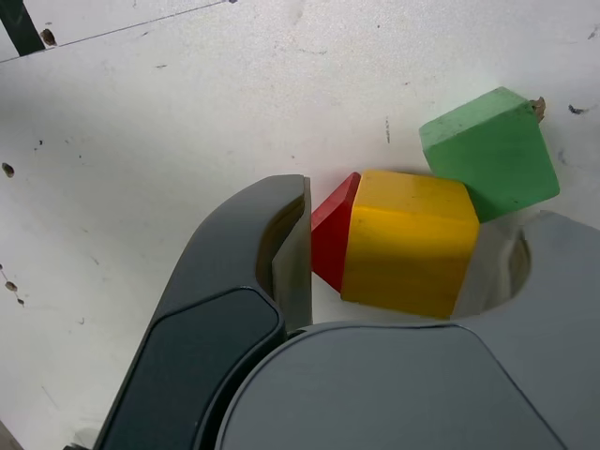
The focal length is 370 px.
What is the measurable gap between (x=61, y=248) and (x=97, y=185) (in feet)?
0.24

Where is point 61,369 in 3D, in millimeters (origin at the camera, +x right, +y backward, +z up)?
(-227, -349, -139)

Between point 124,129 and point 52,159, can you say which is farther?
point 52,159

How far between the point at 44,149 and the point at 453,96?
0.24 m

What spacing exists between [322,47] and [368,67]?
2.3 centimetres

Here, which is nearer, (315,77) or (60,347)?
(315,77)

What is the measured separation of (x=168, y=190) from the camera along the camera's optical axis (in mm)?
226

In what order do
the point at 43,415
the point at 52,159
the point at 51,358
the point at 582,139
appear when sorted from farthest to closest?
the point at 43,415 → the point at 51,358 → the point at 52,159 → the point at 582,139

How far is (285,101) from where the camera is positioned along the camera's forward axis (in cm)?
18.4

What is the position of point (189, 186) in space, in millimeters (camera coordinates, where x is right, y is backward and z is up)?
(-65, -220, 24)

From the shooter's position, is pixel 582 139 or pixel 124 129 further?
pixel 124 129

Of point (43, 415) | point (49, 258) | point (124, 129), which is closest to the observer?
point (124, 129)

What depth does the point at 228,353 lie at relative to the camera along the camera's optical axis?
6.5 centimetres

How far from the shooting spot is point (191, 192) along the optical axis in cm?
22.2

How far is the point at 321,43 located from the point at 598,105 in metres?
0.12

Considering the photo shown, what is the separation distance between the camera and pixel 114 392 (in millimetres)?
342

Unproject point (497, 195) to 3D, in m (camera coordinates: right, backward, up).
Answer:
(0.076, -0.139, 0.011)

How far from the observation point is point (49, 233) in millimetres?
270

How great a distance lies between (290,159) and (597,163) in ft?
0.47

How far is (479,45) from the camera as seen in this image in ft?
0.50

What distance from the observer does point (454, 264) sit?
11.3 cm

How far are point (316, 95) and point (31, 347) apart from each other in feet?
1.18

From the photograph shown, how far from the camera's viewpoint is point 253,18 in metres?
0.17
